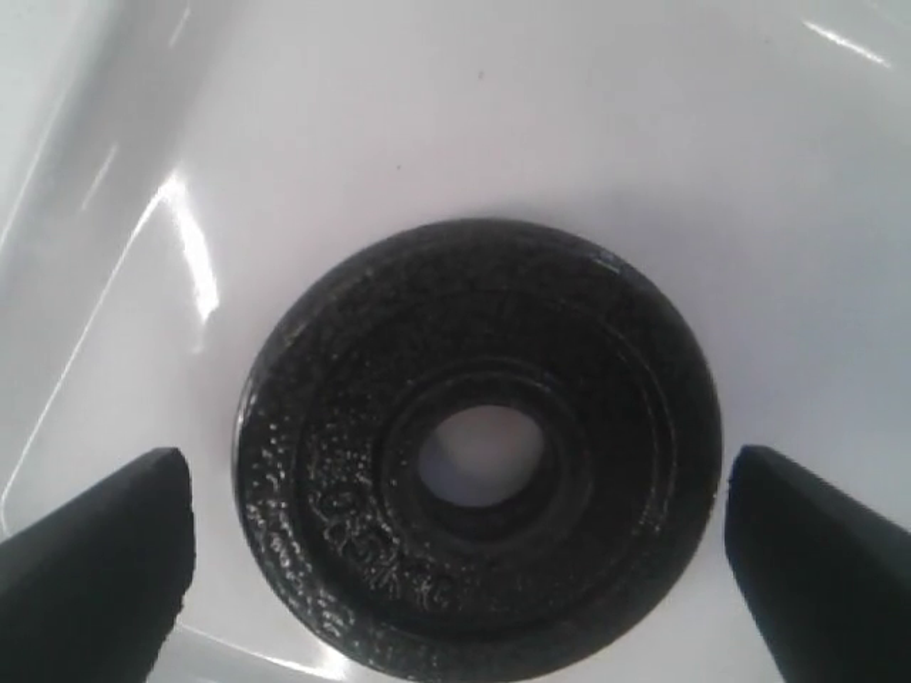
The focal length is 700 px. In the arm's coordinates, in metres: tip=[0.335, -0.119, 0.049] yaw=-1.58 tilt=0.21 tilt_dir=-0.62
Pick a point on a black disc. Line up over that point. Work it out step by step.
Black disc: pixel (447, 319)
Going straight down, the gripper lands at: (448, 447)
Gap right in the image ≈ -0.002 m
Gap up in the image ≈ 0.028 m
Image right, in the arm's axes = (cos(yaw), sin(yaw)) = (cos(-1.58), sin(-1.58)) = (-0.009, -1.000)
Image up, in the arm's axes = (-sin(yaw), cos(yaw)) = (1.000, -0.009)
Move = gap right * image right + gap up * image up = -0.002 * (-0.009, -1.000) + 0.028 * (1.000, -0.009) = (0.028, 0.002) m
New position = tip + move = (0.335, -0.119) + (0.028, 0.002) = (0.363, -0.117) m
Length of the move = sqrt(0.028^2 + 0.002^2) = 0.028 m
Already lined up (within 0.02 m)? 0.028 >= 0.02, so no
